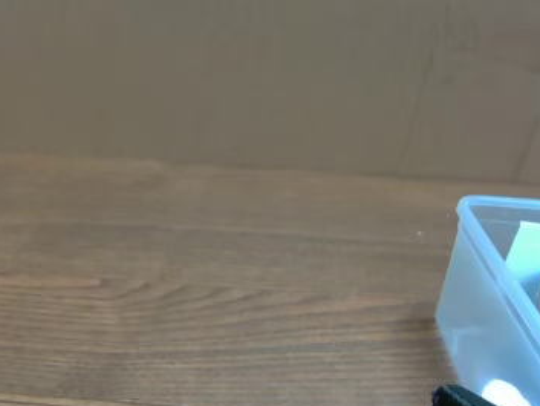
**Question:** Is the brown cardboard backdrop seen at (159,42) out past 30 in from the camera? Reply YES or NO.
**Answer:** NO.

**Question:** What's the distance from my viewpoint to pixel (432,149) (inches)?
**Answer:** 25.0

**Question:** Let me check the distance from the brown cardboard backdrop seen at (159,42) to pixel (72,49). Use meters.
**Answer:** 0.098

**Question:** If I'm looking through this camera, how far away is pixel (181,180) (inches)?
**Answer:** 22.3

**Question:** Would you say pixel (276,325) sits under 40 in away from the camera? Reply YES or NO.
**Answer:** YES.

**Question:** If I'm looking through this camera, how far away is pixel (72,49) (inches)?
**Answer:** 20.9

